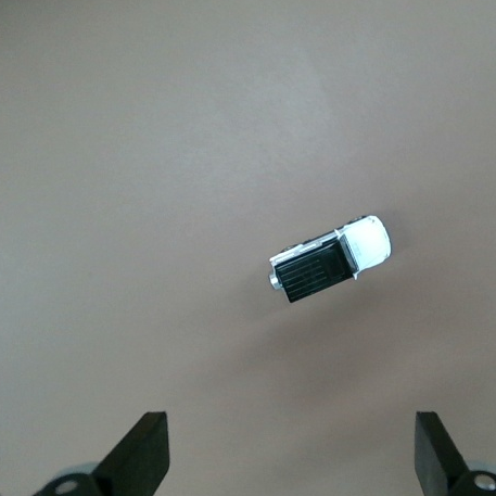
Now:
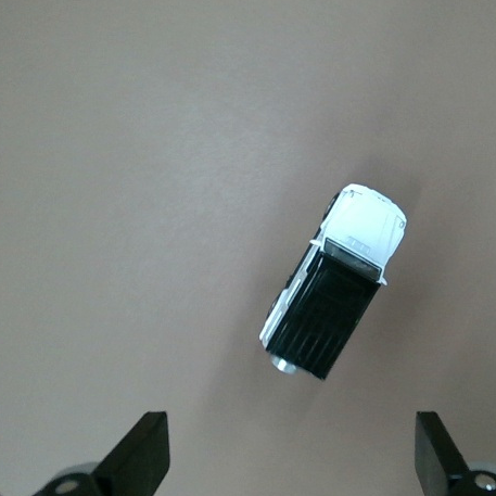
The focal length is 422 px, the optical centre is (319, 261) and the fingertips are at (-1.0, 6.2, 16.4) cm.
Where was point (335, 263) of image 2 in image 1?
[340, 250]
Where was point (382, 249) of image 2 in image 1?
[366, 260]
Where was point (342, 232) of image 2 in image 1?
[353, 238]
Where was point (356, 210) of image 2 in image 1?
[368, 231]
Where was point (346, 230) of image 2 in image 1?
[356, 238]
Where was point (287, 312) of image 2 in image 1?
[296, 256]
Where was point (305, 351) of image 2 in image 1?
[292, 282]
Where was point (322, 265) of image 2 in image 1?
[332, 246]
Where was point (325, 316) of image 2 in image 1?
[316, 271]
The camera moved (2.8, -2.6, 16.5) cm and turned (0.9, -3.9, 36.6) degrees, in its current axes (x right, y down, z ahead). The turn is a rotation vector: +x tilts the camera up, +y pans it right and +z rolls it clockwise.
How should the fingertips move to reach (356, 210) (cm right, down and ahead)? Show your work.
In image 1: (368, 231)
Lens distortion: small, but there's too little parallax to triangulate reliably
Depth by eye: about 26.6 cm
Right of the camera = (x - centre x) * depth / focal length = (356 - 319) * 26.6 / 422 = 2.3 cm
Down from the camera = (y - centre y) * depth / focal length = (210 - 261) * 26.6 / 422 = -3.2 cm
From the fingertips = (right, down, depth) - fingertips = (2.3, -3.2, 26.6) - (-1.0, 6.2, 16.4) = (3.3, -9.4, 10.2) cm
Would closing now pinch that exact spot? no
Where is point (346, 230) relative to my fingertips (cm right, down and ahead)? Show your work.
In image 1: (356, 238)
Lens distortion: small, but there's too little parallax to triangulate reliably
Depth by eye: about 26.5 cm
Right of the camera = (x - centre x) * depth / focal length = (346 - 319) * 26.5 / 422 = 1.7 cm
Down from the camera = (y - centre y) * depth / focal length = (230 - 261) * 26.5 / 422 = -1.9 cm
From the fingertips = (right, down, depth) - fingertips = (1.7, -1.9, 26.5) - (-1.0, 6.2, 16.4) = (2.7, -8.1, 10.1) cm
Would closing now pinch that exact spot? no
